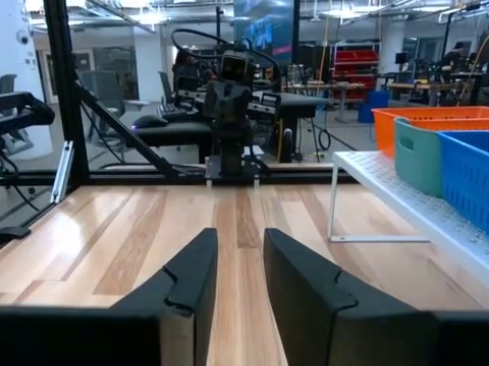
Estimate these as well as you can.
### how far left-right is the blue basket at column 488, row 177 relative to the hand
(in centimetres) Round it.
17 centimetres right

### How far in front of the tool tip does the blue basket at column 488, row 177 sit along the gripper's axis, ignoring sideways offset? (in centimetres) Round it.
about 11 centimetres

